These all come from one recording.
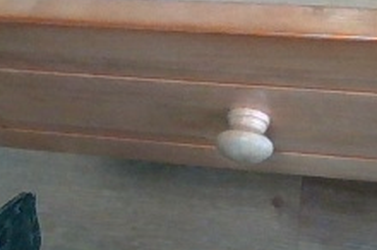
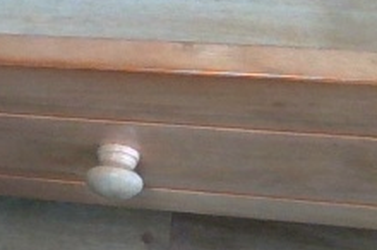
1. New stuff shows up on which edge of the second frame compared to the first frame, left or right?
Right
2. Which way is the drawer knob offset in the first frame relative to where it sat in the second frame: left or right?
Right
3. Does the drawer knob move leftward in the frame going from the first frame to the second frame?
Yes
